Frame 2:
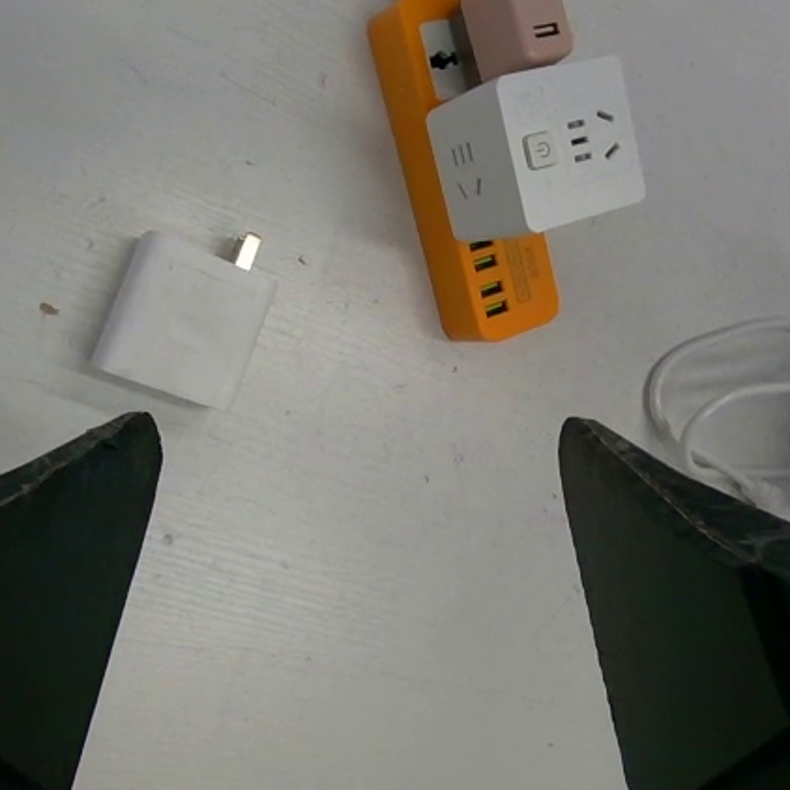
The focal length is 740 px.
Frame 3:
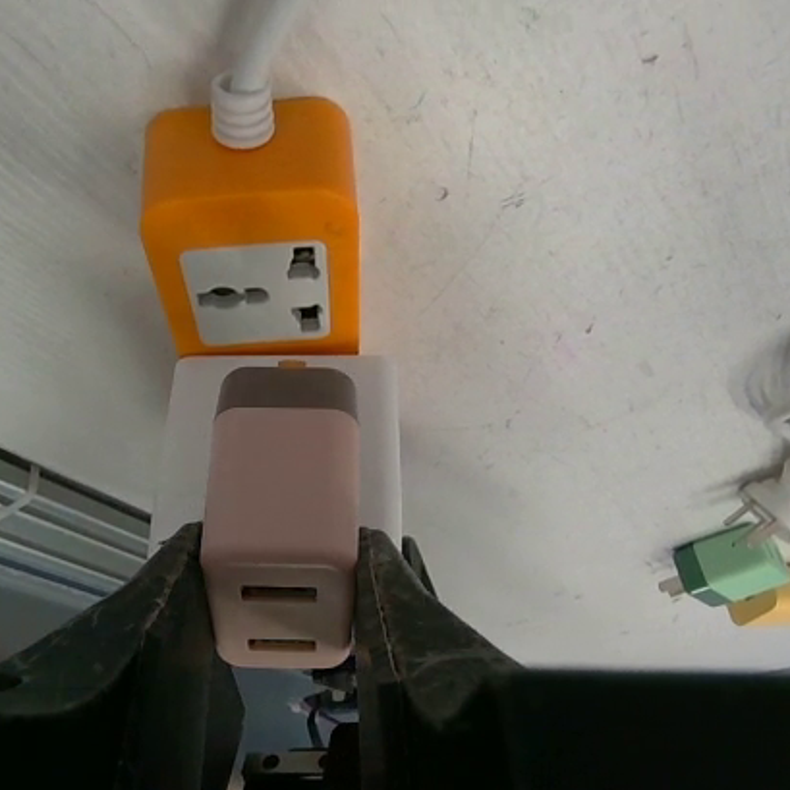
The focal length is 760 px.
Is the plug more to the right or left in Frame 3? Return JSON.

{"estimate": "right"}

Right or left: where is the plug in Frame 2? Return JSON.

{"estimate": "right"}

